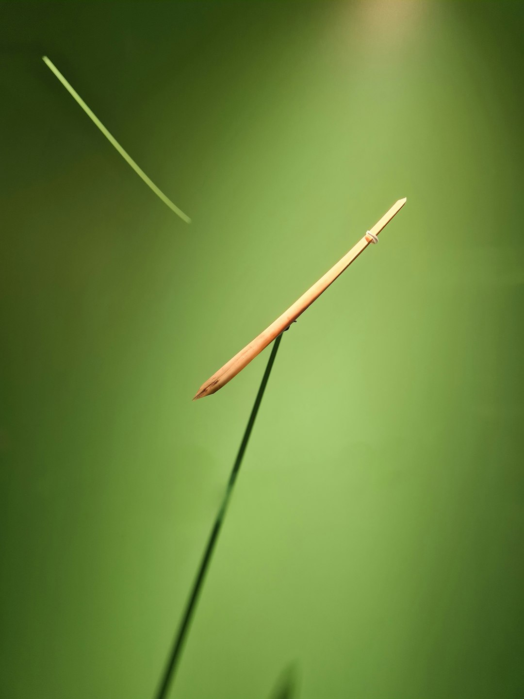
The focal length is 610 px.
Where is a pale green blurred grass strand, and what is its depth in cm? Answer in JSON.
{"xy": [116, 142], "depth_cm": 9.8}
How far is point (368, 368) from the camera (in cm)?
9.6
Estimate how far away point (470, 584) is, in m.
0.093
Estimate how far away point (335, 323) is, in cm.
9.6
